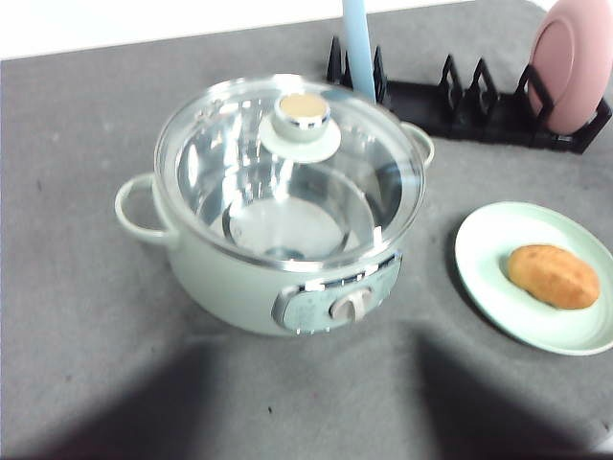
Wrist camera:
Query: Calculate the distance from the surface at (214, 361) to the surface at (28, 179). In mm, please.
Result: approximately 327 mm
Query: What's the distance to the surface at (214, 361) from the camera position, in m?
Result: approximately 0.412 m
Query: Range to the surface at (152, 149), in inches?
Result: approximately 22.7 in
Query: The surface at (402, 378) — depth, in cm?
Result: approximately 42.6 cm
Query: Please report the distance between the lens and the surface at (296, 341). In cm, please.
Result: approximately 43.4 cm
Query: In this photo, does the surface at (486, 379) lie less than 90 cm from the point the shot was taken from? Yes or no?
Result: yes
